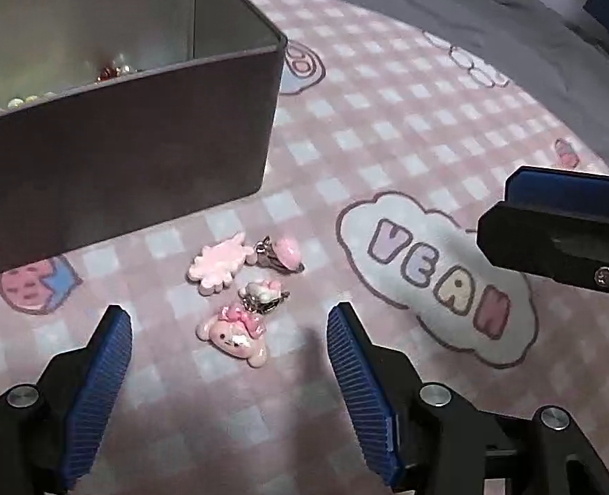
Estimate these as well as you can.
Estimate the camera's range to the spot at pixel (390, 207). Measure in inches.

7.1 inches

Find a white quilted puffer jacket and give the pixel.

no white quilted puffer jacket in this image

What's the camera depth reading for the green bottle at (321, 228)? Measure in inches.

no green bottle in view

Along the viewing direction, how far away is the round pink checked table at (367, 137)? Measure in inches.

8.0 inches

